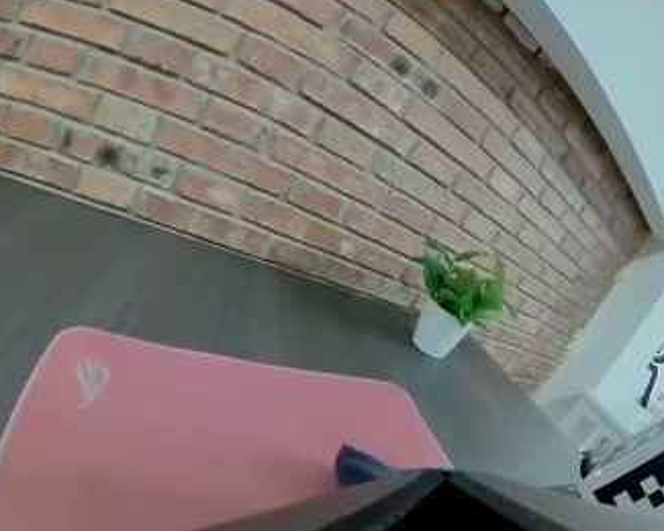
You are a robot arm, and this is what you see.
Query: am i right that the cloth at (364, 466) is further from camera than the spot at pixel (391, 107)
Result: No
